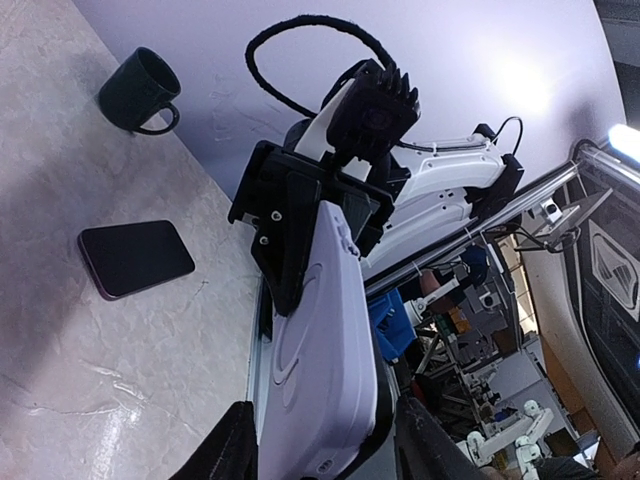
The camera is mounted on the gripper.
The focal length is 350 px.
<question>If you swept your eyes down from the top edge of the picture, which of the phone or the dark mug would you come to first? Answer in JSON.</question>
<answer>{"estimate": "the dark mug"}</answer>
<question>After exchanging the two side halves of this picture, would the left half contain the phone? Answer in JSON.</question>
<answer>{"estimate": "no"}</answer>
